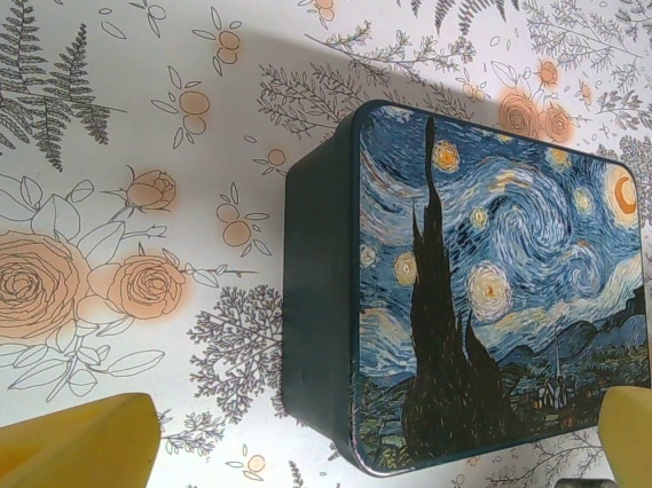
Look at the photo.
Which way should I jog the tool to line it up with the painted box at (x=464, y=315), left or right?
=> The painted box at (x=464, y=315) lies to the gripper's right.
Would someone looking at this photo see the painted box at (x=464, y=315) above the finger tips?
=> Yes.
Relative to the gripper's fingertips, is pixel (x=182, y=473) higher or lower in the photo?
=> In the photo, pixel (x=182, y=473) appears lower than the gripper's fingertips.
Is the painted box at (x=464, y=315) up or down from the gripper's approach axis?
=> In the gripper's frame, pointing straight at the painted box at (x=464, y=315) requires the gripper to move down.
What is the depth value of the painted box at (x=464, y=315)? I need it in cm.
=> Measured from the camera, the painted box at (x=464, y=315) is 16.8 centimetres away.
